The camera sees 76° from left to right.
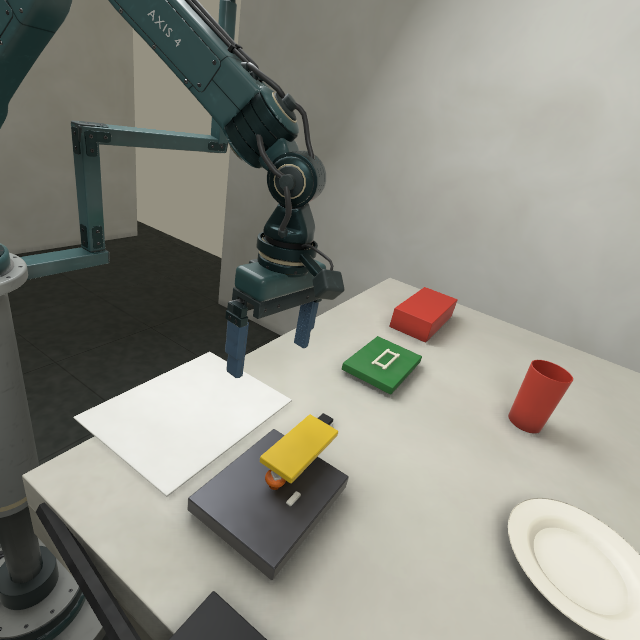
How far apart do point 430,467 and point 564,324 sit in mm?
1257

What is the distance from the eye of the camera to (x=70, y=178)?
283.5cm

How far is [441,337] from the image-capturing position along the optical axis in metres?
1.03

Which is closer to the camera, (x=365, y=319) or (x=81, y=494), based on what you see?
(x=81, y=494)

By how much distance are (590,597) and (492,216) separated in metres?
1.40

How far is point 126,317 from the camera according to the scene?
229.2 centimetres

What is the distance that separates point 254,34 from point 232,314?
2.01 metres

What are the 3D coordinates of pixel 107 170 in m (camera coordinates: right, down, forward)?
(-1.571, -1.105, 3.028)

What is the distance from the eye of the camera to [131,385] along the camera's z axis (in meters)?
1.81

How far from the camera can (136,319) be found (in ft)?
7.52

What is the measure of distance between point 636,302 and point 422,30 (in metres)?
1.27

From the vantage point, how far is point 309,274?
48.8 centimetres

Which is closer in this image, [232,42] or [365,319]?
[232,42]

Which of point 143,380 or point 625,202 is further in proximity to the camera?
point 143,380

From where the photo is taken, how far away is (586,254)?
1.48 metres

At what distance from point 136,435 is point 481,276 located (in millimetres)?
1503

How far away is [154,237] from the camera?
3490 mm

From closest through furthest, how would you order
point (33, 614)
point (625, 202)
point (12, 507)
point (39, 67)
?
point (12, 507) < point (33, 614) < point (625, 202) < point (39, 67)

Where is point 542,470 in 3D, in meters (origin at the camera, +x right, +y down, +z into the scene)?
(0.362, 0.245, 0.667)

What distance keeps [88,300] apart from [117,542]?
2.27 m

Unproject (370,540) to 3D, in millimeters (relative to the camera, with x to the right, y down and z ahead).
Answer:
(62, 269, 500)

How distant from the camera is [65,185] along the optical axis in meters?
2.83

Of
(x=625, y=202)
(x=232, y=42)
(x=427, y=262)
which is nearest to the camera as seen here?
(x=232, y=42)
